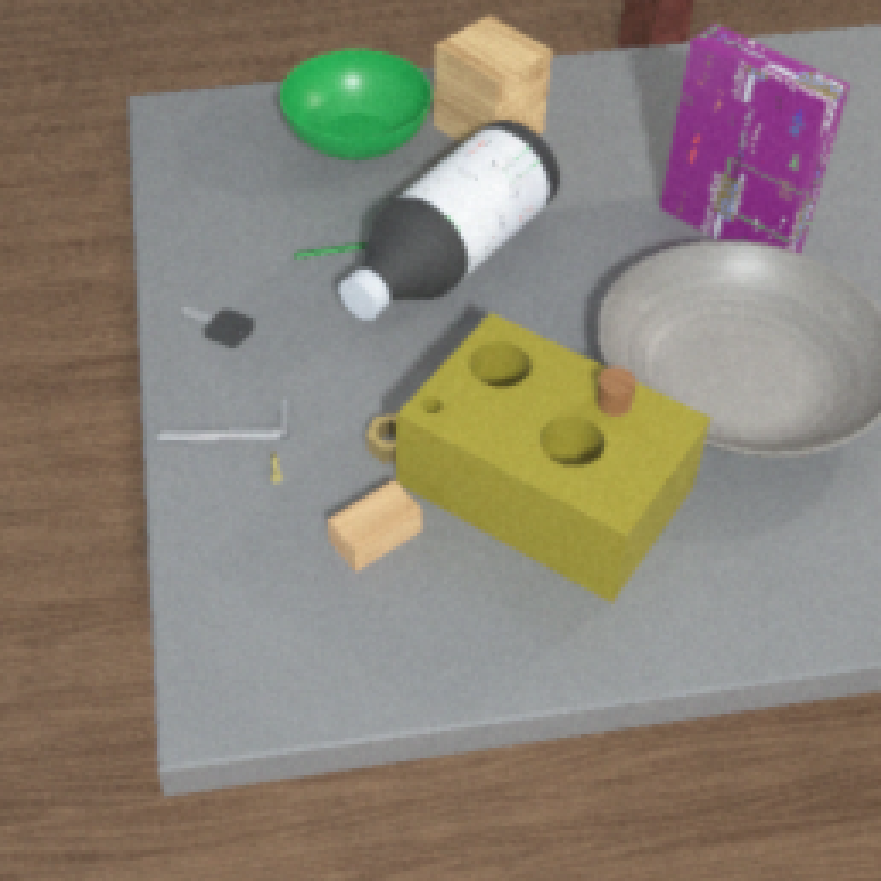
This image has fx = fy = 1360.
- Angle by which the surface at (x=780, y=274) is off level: 48°
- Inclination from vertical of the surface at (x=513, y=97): 1°
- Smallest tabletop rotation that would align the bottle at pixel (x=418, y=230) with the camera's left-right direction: 53°
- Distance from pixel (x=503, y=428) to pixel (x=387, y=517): 8 cm
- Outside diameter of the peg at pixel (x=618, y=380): 2 cm
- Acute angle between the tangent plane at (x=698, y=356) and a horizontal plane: 0°
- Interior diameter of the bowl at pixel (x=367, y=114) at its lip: 11 cm
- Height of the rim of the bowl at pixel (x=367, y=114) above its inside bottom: 4 cm
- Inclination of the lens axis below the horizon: 50°
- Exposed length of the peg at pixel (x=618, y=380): 2 cm
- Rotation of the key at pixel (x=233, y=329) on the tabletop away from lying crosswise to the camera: 27°
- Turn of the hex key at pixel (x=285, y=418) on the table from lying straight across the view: 3°
